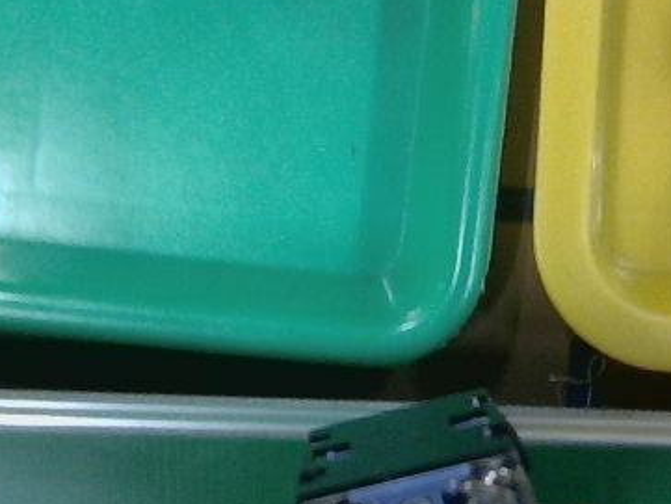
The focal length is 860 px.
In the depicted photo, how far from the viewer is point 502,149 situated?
0.25 m

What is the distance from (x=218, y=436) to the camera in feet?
0.72

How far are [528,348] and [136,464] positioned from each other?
11.7 centimetres

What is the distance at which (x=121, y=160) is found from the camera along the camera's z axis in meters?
0.27

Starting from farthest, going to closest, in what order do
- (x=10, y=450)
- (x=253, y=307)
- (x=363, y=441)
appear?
(x=253, y=307) > (x=10, y=450) > (x=363, y=441)

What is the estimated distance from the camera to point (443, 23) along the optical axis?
25.7cm

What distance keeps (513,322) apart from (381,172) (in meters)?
0.06

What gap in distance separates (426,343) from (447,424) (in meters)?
0.08

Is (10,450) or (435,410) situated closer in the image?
(435,410)

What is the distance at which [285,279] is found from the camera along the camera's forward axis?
262mm

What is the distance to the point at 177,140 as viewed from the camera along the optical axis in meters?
0.27

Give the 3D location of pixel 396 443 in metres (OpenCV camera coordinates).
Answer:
(0.011, 0.034, 0.153)

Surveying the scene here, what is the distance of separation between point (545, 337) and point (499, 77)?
7.8cm

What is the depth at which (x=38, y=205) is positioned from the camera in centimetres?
26.8

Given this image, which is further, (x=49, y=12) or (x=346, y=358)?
(x=49, y=12)

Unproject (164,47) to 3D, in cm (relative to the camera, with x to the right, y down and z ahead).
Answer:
(-5.2, -6.3, 26.7)

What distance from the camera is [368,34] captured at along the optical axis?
265mm

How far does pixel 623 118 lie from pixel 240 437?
151 mm

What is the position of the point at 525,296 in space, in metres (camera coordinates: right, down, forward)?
(0.057, 0.013, 0.256)

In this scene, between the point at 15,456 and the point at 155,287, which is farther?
the point at 155,287

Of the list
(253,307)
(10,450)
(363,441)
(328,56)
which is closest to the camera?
(363,441)

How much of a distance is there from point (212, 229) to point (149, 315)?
0.04 metres

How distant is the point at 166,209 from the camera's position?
0.880ft
